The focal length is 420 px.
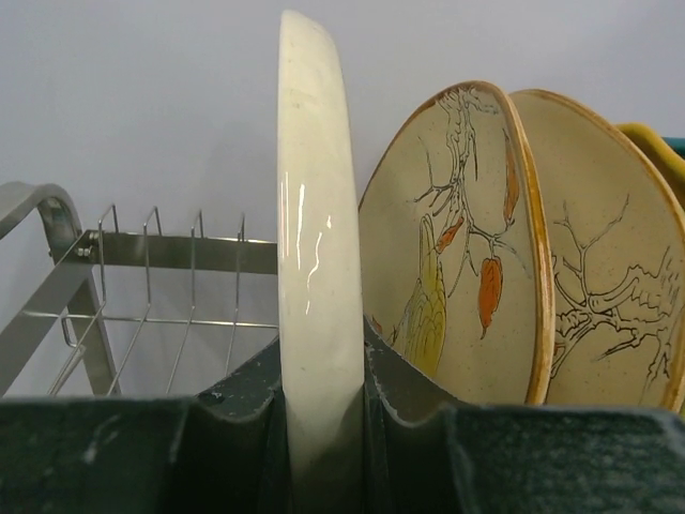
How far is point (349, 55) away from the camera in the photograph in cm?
27.3

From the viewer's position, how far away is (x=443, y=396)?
3.06 inches

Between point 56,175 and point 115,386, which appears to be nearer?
point 56,175

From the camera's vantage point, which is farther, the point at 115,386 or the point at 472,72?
the point at 115,386

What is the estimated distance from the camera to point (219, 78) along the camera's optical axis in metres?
0.273

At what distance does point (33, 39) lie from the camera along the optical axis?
0.251m

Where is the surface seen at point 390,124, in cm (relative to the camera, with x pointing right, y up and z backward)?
(3.4, 9.7, -30.1)

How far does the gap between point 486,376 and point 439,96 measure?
0.406 feet

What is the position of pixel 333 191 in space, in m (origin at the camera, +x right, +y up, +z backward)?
(-0.002, 0.014, -0.084)

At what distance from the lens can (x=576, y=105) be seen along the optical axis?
0.148 meters

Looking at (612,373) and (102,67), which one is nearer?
(612,373)

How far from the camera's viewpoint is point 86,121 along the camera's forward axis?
280mm

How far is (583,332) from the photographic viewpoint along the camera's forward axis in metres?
0.143

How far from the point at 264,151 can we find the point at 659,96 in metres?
0.294

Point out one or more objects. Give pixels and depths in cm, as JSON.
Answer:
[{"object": "dish rack", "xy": [162, 252], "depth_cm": 29.2}, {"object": "pale plate", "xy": [316, 246], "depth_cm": 8.1}]

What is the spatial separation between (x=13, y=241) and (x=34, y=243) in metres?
0.016

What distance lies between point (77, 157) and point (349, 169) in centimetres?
28.4

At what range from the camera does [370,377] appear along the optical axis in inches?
3.44
